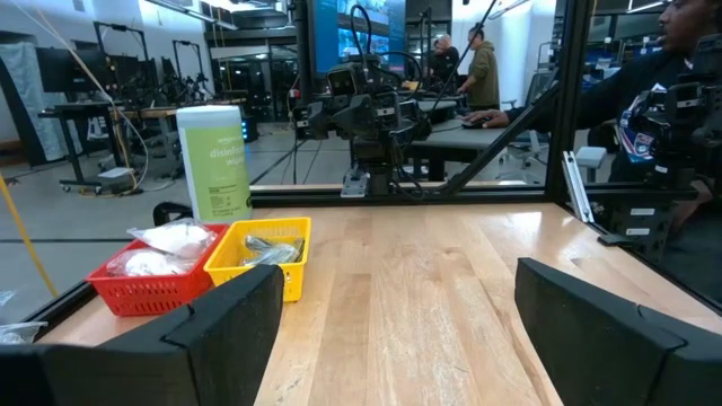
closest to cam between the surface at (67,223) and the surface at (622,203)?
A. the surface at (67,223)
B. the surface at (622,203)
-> B
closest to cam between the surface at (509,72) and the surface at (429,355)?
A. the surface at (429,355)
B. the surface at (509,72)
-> A
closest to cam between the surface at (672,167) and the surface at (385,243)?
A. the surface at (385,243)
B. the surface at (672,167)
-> A
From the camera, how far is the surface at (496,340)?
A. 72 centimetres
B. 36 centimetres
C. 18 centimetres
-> B
